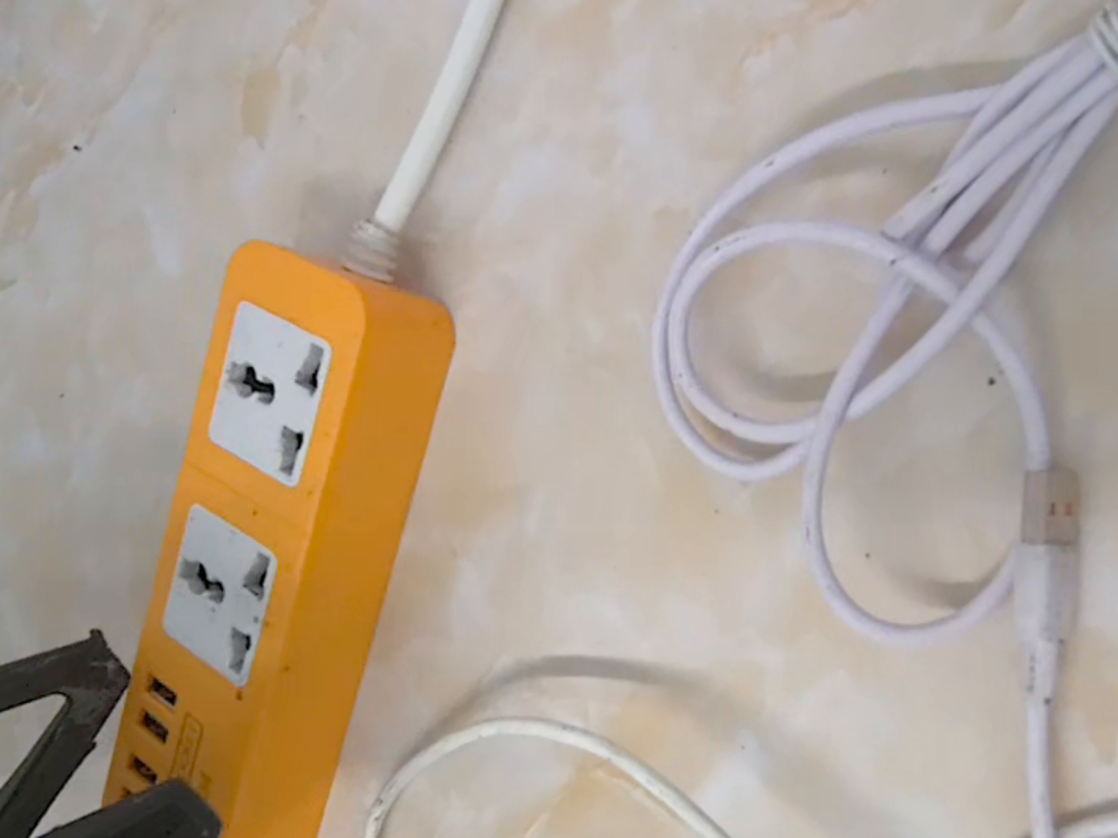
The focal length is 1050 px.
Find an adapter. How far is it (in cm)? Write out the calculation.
Position in the image: (327, 352)
Opposite edges: (159, 561), (377, 618)
Apparent span = sqrt((377 - 159)^2 + (618 - 561)^2) = 225 px
Real span: about 5.5 cm
Distance = focal length * real span / apparent span = 1050 * 5.5 / 225 = 25.7 cm
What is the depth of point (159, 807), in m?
0.200
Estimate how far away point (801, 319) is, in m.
0.219
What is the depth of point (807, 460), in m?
0.205
